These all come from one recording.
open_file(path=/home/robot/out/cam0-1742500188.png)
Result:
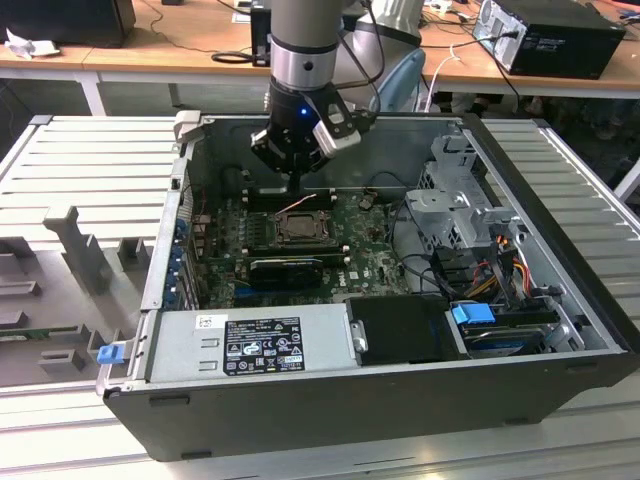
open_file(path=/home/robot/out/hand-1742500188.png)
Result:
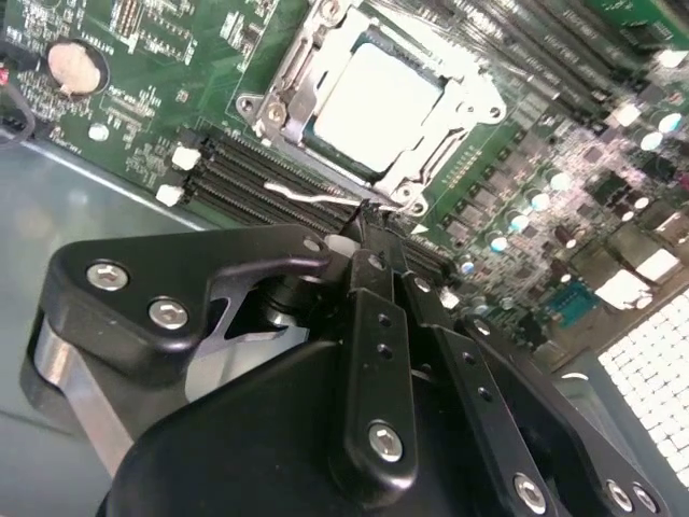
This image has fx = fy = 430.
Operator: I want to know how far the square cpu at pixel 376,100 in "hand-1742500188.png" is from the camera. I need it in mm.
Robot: 177
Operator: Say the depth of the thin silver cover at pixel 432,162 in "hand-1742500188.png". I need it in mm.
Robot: 195
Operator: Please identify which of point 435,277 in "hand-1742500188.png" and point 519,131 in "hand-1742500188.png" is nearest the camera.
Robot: point 519,131 in "hand-1742500188.png"
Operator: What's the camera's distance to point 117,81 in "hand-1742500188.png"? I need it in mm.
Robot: 180
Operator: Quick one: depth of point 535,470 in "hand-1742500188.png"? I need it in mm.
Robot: 69
